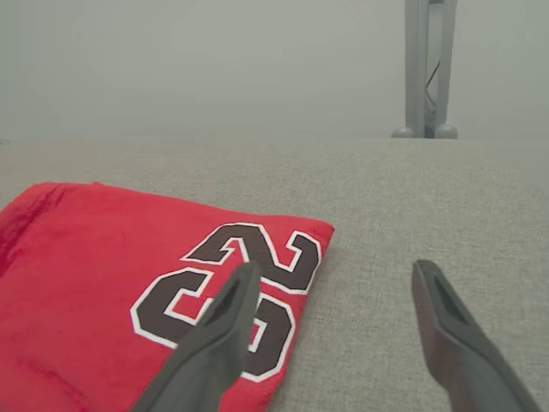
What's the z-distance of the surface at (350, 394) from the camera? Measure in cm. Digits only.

17.3

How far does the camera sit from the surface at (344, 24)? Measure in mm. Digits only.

609

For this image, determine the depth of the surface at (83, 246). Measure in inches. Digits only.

10.0

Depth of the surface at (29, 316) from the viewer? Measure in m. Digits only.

0.212

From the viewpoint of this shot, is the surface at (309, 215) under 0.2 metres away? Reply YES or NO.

NO

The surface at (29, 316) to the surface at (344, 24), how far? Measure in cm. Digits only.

57.9

